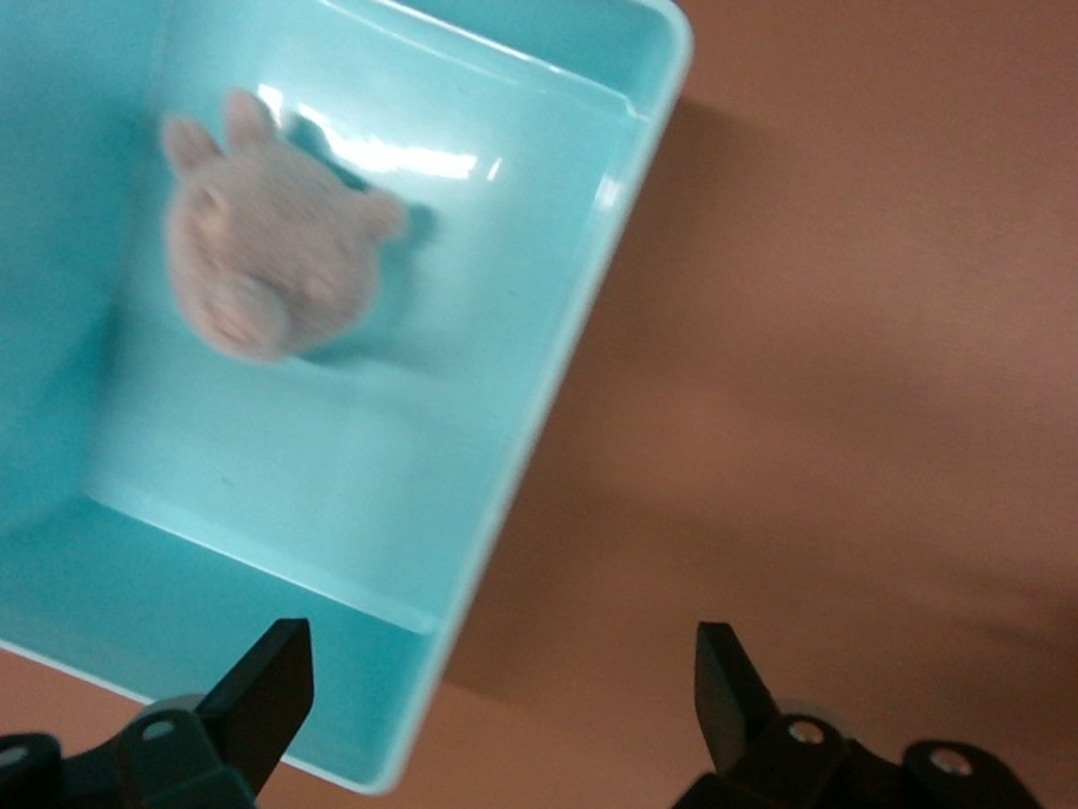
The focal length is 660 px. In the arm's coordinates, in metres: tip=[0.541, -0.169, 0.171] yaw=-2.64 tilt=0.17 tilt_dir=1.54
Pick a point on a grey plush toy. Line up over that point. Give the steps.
Grey plush toy: at (270, 262)
Going straight down, the gripper lands at: (554, 452)
Error right in the picture ≈ -0.102 m
Error up in the picture ≈ 0.098 m
Picture right, in the arm's axes = (cos(yaw), sin(yaw)) = (cos(-2.64), sin(-2.64)) = (-0.877, -0.481)
Picture up, in the arm's axes = (-sin(yaw), cos(yaw)) = (0.481, -0.877)
Move = error right * picture right + error up * picture up = -0.102 * (-0.877, -0.481) + 0.098 * (0.481, -0.877) = (0.137, -0.037) m
Goal = tip + move = (0.541, -0.169) + (0.137, -0.037) = (0.678, -0.206) m
Length of the move = sqrt(0.137^2 + (-0.037)^2) = 0.142 m
Lined up before the move (within 0.02 m)? 0.142 >= 0.02, so no
